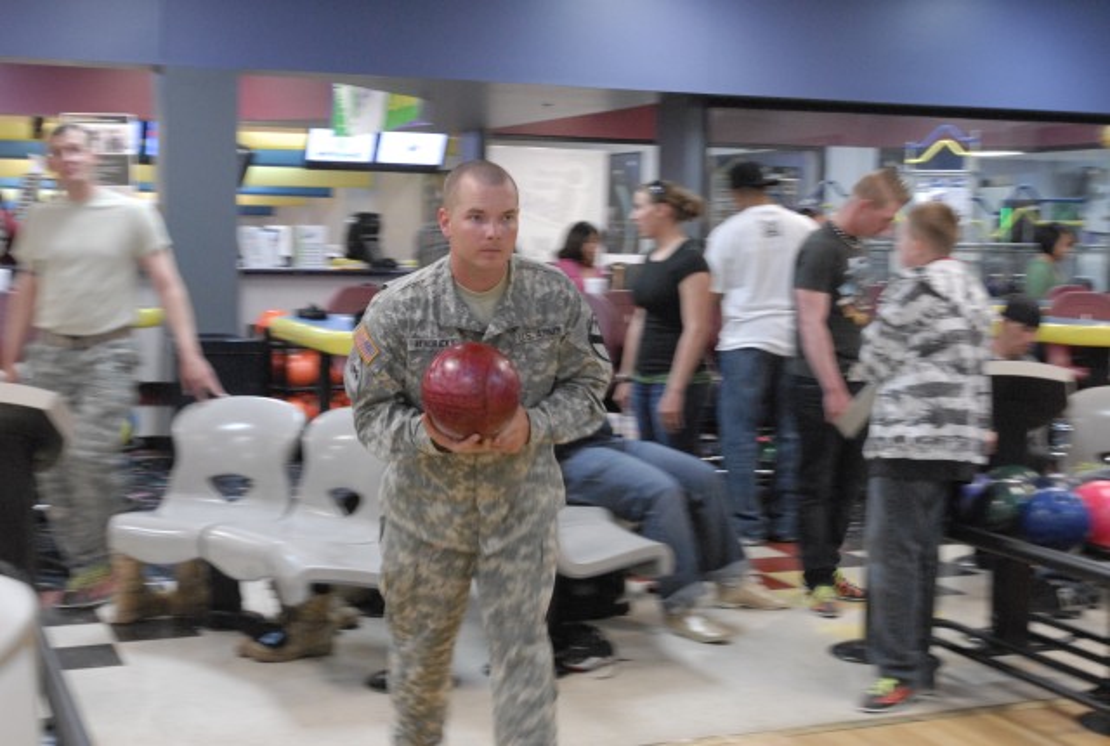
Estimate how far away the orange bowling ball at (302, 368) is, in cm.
866.4
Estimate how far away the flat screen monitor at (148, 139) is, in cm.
1243.8
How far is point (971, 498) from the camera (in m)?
4.293
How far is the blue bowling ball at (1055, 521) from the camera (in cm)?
411.5
